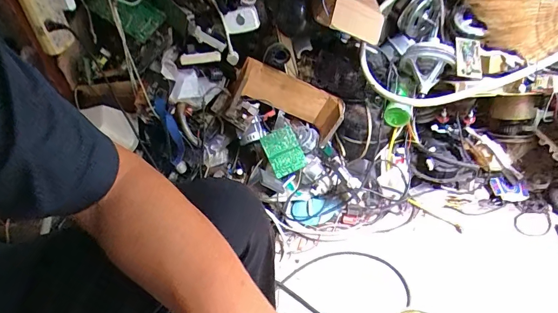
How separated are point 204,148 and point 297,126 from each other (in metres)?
0.27

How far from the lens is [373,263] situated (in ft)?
3.13

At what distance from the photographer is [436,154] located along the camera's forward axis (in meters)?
1.07

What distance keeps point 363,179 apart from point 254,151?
0.32 meters

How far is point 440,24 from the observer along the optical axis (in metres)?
1.13

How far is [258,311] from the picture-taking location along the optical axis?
0.934 feet

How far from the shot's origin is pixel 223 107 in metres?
1.09

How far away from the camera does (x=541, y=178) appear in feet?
3.44

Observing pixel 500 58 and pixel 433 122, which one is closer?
pixel 500 58

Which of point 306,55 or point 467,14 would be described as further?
point 306,55

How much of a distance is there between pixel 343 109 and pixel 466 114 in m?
0.34

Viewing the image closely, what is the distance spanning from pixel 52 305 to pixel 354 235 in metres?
0.74

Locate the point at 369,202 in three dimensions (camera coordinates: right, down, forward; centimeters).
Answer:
(24.6, 12.7, 105.1)

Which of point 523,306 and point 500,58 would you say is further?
point 500,58

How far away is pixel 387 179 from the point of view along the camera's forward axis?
1.10m

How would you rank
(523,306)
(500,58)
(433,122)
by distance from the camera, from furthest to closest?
(433,122) > (500,58) > (523,306)

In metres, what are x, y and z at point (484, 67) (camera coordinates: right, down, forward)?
(0.530, -0.230, 0.992)

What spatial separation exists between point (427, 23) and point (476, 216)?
544 mm

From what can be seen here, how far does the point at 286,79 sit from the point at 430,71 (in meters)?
0.38

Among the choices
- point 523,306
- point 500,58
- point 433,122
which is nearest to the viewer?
point 523,306

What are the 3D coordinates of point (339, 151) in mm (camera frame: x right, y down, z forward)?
(177, -15, 1128)

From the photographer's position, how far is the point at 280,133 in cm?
106.0

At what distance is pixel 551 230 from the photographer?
963 mm
